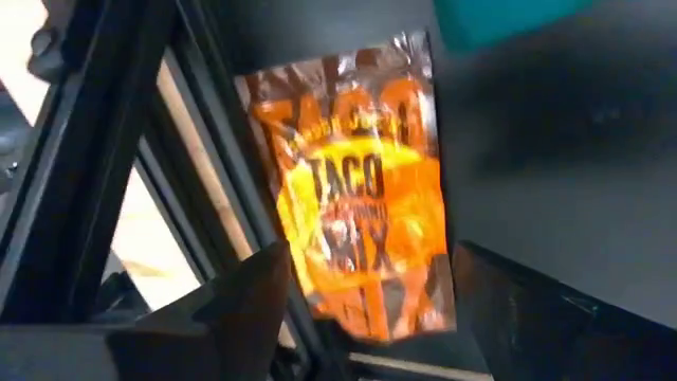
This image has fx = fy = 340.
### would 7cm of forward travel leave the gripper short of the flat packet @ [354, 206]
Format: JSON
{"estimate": false}

